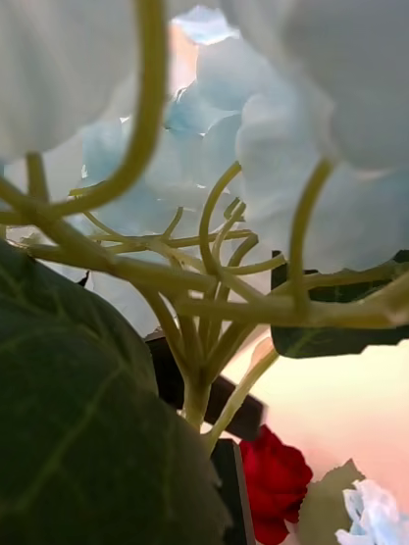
Q: Work out how far the spot at pixel [359, 369] is from the camera's viewpoint.
A: 457 millimetres.
Q: Out of the spot at pixel [286, 515] and the spot at pixel [311, 437], which one is the farther away?
A: The spot at pixel [311, 437].
Q: For this image, determine the depth of the spot at pixel [263, 436].
A: 397 millimetres.
Q: How far does the spot at pixel [286, 515] sit from the spot at pixel [311, 437]?
A: 90 millimetres.
Q: So how far away from us is the spot at pixel [373, 477] in this picture?
A: 366 millimetres.
Q: Would the spot at pixel [258, 480] be more than 150 millimetres from the camera in this shot?
A: Yes.
